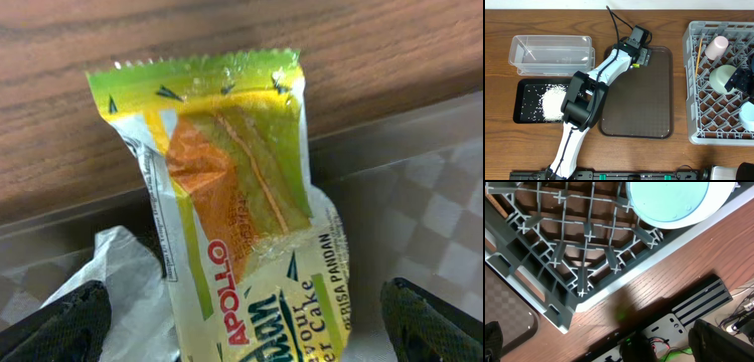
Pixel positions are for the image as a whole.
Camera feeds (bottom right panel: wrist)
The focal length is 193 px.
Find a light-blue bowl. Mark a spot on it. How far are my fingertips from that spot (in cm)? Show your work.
Where the fingertips would meet: at (592, 337), depth ~ 9.5 cm
Light-blue bowl: at (671, 190), depth ~ 20.2 cm
Ahead = object depth - fingertip depth = 20.2 - 9.5 = 10.7 cm
Right of the fingertips ~ 8.4 cm
Down from the fingertips ~ -11.5 cm
Total distance = sqrt(ahead**2 + right**2 + down**2) = sqrt(10.7**2 + 8.4**2 + (-11.5)**2) = 17.8 cm
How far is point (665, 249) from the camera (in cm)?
29.9
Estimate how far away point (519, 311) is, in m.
0.364
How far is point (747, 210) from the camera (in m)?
0.309
